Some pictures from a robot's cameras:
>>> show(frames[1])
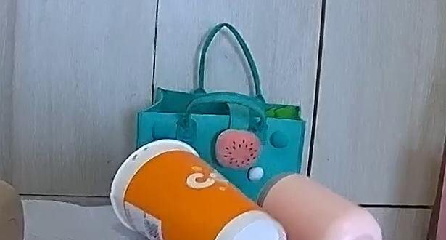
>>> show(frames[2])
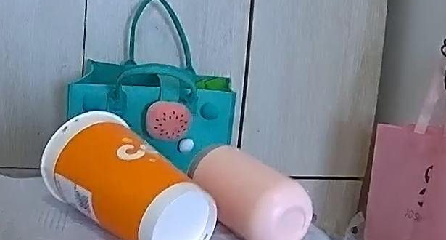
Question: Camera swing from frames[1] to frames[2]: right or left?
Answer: right

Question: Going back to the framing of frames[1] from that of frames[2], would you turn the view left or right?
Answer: left

